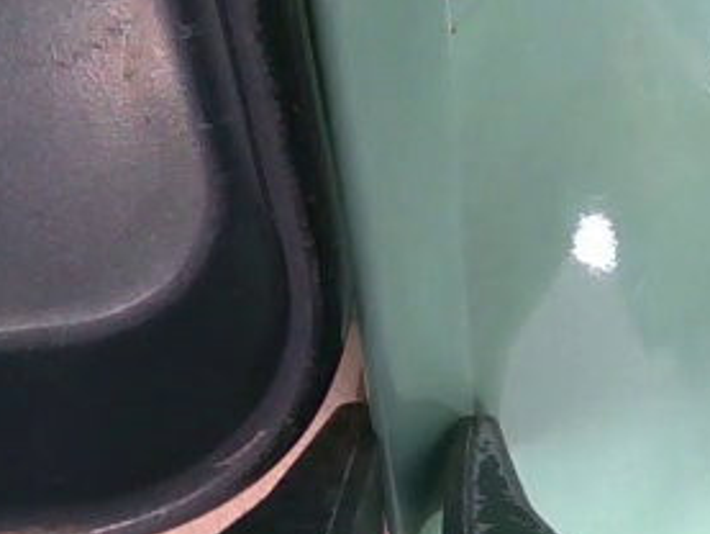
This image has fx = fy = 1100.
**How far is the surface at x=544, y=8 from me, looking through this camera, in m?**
approximately 0.116 m

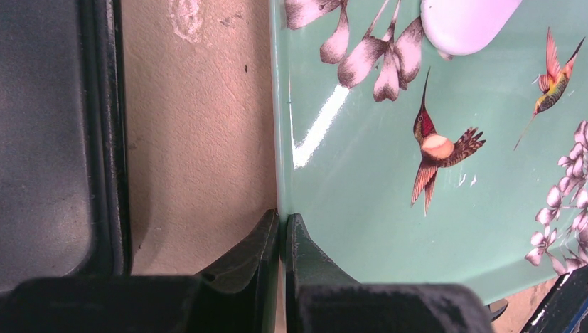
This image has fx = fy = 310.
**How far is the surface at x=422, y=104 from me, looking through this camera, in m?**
approximately 0.164 m

